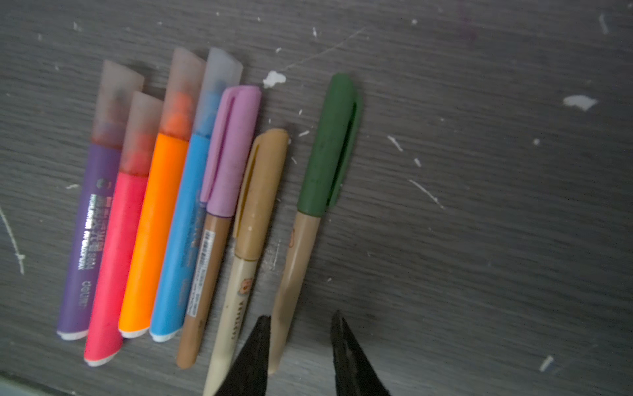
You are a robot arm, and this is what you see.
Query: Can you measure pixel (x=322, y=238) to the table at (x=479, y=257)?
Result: 0.076 meters
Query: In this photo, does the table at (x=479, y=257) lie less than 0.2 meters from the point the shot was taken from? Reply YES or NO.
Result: YES
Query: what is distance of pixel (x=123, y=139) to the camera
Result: 0.106 meters
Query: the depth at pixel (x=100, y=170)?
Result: 0.105 meters
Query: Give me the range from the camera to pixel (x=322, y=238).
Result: 0.112 meters
